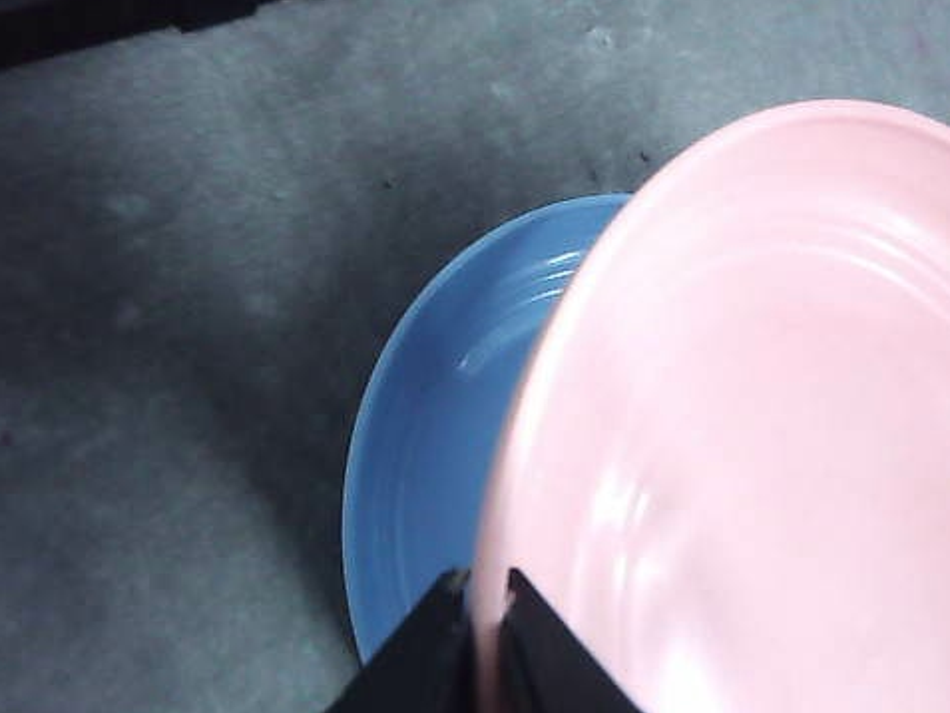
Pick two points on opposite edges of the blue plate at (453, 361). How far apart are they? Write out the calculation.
Real size ≈ 11.5 cm
Edges: (353, 627), (530, 212)
Size in the image = √((530 - 353)² + (627 - 212)²) = 451 px
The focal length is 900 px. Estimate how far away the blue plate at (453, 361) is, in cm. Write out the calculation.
Distance from the camera = focal length × real size / size in the image = 900 × 11.5 / 451 = 22.9 cm
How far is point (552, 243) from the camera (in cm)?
25.1
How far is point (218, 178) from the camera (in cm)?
26.0
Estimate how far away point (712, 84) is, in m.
0.34
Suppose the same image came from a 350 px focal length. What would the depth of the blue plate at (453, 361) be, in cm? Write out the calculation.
Distance from the camera = focal length × real size / size in the image = 350 × 11.5 / 451 = 8.9 cm
